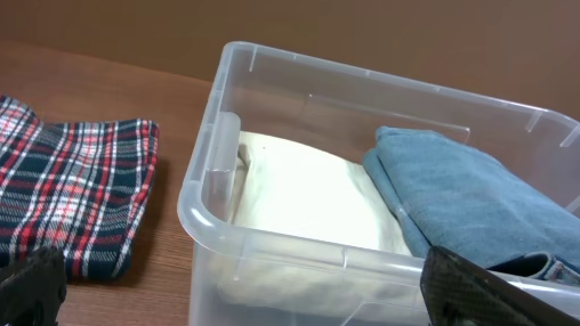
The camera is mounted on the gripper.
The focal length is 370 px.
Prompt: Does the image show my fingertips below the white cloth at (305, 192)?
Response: Yep.

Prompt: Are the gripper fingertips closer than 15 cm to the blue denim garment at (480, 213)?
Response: Nope.

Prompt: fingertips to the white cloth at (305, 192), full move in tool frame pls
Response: Right by 5.0 cm, then down by 11.2 cm, then forward by 19.3 cm.

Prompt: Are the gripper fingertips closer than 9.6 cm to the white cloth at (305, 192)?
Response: Nope.

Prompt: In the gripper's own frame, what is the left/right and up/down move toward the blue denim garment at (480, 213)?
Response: Right by 17.5 cm, then down by 10.3 cm.

